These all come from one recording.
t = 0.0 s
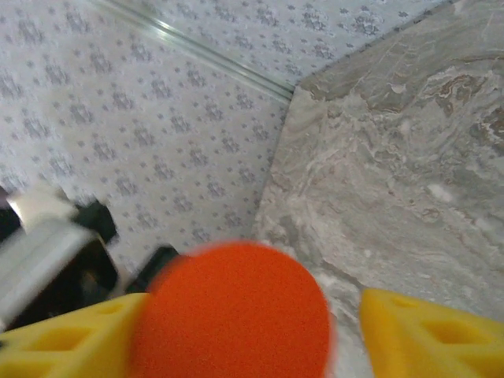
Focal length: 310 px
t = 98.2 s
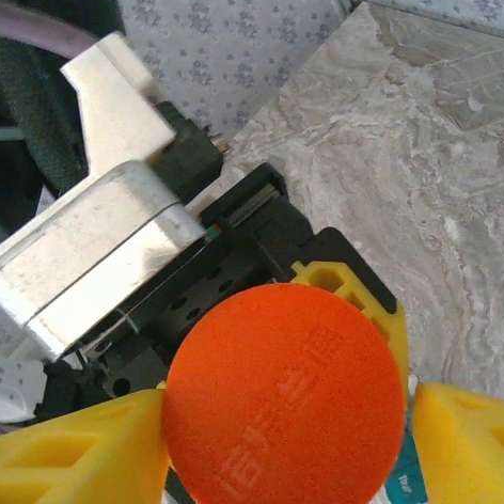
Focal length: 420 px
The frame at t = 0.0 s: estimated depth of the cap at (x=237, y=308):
82 millimeters
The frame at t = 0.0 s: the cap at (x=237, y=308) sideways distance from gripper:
5 millimeters left
